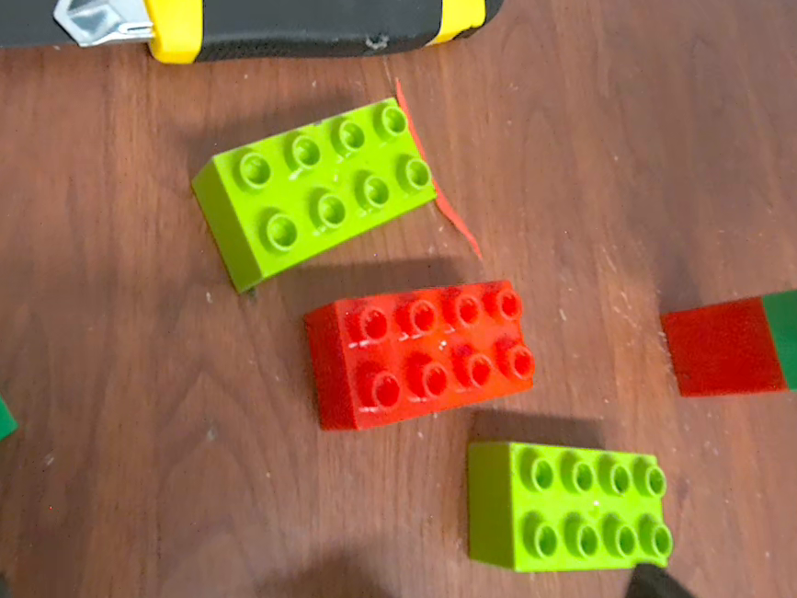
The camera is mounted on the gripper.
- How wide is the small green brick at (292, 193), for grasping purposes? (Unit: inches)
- About 1.2 in, judging by the image.
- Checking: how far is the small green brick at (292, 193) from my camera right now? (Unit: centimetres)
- The small green brick at (292, 193) sits about 16.1 cm away.
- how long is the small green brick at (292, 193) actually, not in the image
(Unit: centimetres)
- About 6.5 cm, I think.
